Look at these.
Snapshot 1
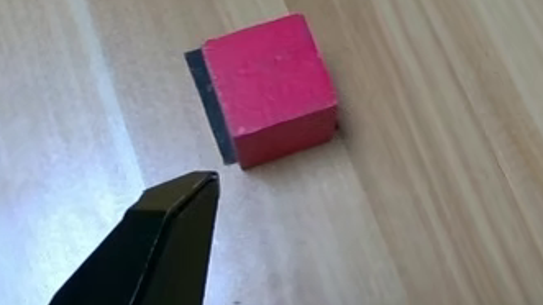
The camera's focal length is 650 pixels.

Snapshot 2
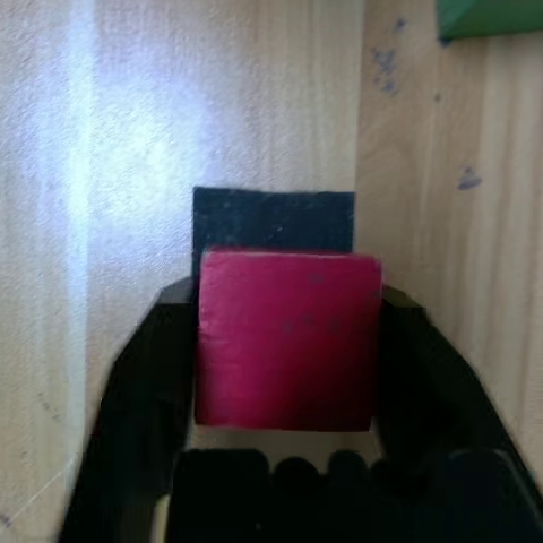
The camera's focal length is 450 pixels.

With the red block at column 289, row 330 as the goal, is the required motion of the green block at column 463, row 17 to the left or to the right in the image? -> left
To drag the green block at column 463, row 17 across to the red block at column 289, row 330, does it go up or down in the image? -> down
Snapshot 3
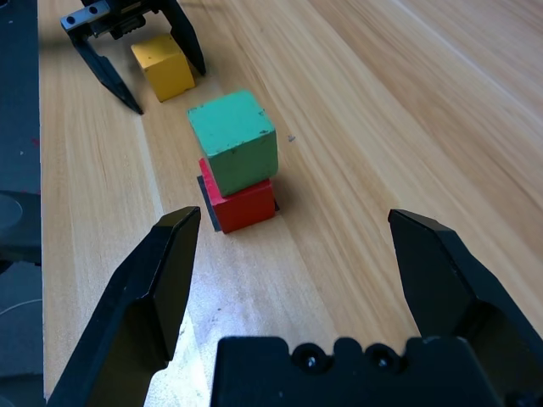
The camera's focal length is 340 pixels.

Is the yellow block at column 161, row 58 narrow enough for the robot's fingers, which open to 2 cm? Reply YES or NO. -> NO
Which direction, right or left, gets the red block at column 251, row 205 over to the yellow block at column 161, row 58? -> left
